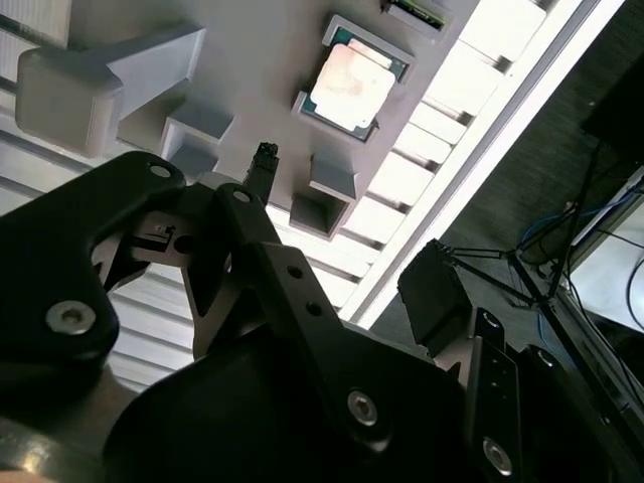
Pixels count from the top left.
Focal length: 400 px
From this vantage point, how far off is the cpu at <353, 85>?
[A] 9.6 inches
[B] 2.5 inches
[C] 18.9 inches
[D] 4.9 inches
[A]

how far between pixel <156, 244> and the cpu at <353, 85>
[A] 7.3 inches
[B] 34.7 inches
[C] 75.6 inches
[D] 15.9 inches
[A]

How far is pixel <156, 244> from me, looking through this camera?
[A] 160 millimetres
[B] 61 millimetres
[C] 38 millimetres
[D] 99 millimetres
[D]

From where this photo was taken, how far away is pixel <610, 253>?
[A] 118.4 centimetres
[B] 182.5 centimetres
[A]

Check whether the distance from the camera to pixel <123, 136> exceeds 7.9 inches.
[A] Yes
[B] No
[A]

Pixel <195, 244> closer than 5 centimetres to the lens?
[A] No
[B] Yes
[A]

